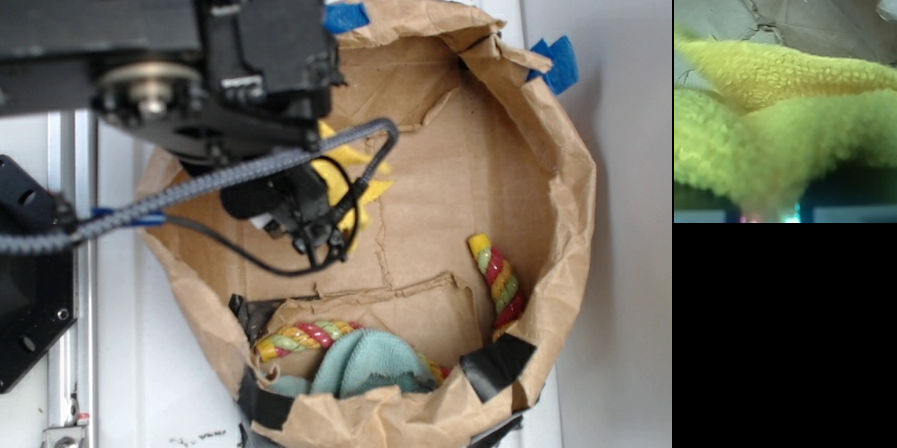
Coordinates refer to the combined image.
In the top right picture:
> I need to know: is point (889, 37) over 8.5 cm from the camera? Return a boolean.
True
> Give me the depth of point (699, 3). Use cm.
19.0
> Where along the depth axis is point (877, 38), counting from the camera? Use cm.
19.5
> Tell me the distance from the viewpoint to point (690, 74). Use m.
0.190
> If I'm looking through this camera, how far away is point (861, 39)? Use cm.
20.0
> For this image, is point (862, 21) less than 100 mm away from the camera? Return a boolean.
False
